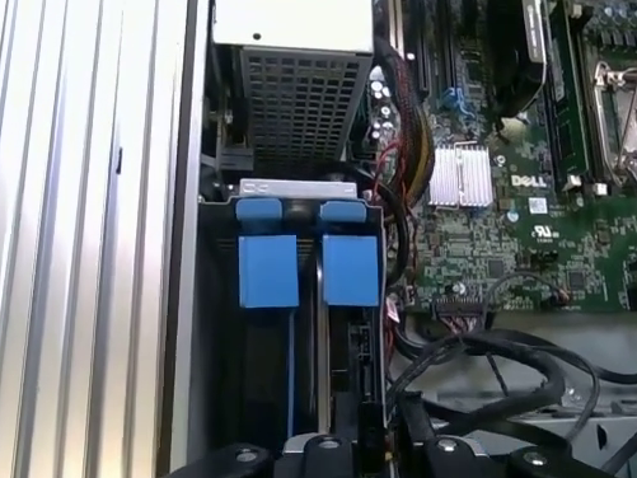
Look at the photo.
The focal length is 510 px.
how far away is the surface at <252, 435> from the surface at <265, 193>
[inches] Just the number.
6.8
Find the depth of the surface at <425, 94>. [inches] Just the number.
14.0
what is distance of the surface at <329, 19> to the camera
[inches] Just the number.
7.9
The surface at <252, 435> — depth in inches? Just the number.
11.7
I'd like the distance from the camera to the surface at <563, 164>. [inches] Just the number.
13.6
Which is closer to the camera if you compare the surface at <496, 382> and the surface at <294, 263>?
surface at <294, 263>
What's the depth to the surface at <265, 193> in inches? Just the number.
7.4
